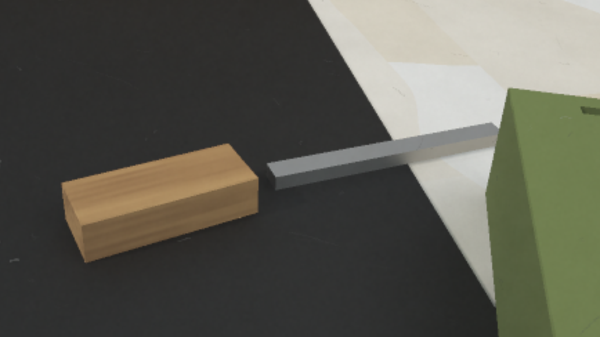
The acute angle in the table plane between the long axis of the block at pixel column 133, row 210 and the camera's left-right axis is 29°.
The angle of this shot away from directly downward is 56°.
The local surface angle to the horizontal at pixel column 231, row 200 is 90°.
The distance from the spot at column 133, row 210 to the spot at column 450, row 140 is 14.3cm.
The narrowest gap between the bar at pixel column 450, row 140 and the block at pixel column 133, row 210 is 1.3cm.
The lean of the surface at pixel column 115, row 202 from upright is 90°.
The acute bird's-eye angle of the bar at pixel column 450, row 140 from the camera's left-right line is 23°.
